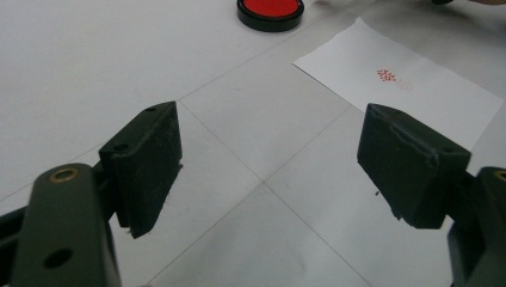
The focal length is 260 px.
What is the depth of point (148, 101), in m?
0.195
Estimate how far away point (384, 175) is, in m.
0.091
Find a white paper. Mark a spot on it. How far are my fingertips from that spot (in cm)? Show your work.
Where the fingertips would meet: pixel (264, 132), depth ≈ 10.8 cm
White paper: pixel (449, 103), depth ≈ 21.2 cm
Forward = object depth - fingertip depth = 21.2 - 10.8 = 10.4 cm
Right of the fingertips ≈ 15.7 cm
Down from the fingertips ≈ -2.8 cm
Total distance = sqrt(forward^2 + right^2 + down^2) = sqrt(10.4^2 + 15.7^2 + (-2.8)^2) = 19.0 cm
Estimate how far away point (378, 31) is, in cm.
26.6
